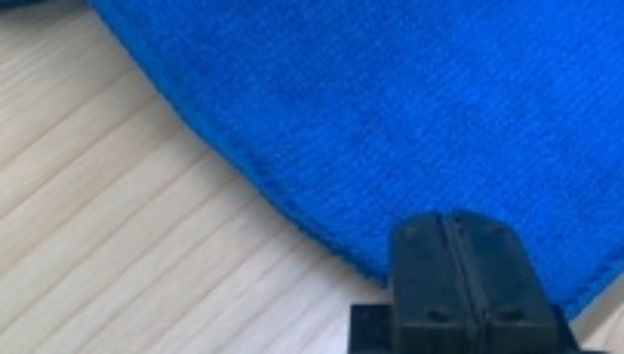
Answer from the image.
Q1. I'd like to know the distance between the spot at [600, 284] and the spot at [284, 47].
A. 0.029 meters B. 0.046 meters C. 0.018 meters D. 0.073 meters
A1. D

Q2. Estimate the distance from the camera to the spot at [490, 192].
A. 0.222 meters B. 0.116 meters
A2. B

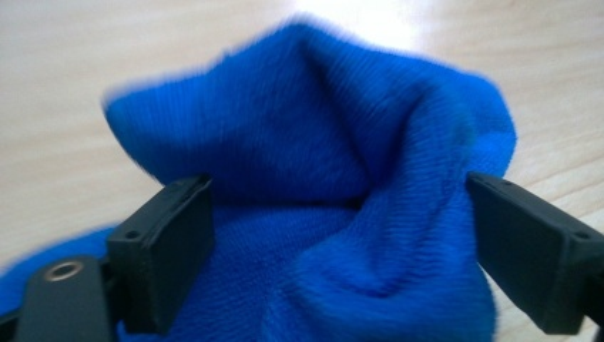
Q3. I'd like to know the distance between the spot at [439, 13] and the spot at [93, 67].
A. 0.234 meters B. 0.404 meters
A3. A

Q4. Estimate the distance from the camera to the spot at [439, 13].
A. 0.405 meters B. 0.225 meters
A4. B

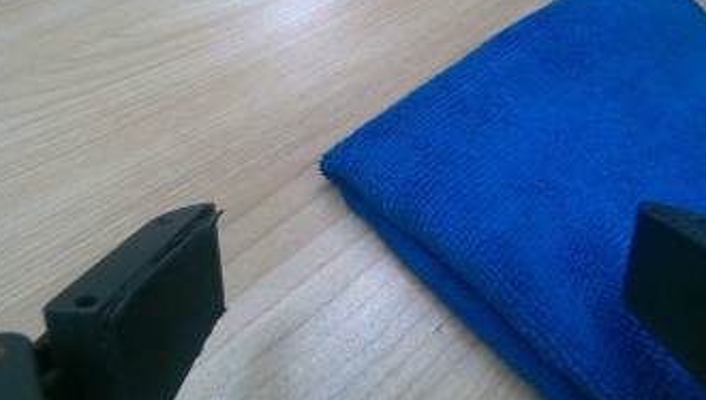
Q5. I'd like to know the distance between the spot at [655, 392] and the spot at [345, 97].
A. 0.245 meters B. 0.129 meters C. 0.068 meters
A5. B

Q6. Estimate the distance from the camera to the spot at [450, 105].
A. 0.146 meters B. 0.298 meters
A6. A

